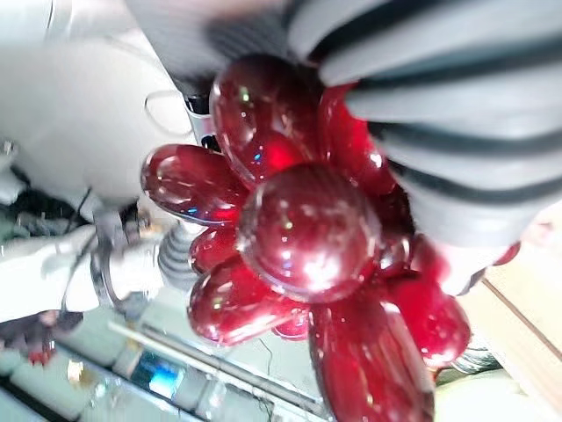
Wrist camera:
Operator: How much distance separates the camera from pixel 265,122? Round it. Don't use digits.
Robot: Three inches.
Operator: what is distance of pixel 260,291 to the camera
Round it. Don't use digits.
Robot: Three inches.
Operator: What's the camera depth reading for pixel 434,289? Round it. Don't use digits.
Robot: Three inches.
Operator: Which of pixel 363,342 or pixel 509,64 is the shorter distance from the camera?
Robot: Pixel 509,64.
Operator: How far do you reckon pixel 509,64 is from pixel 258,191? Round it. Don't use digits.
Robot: Two inches.
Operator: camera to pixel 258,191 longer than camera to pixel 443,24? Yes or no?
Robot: Yes.
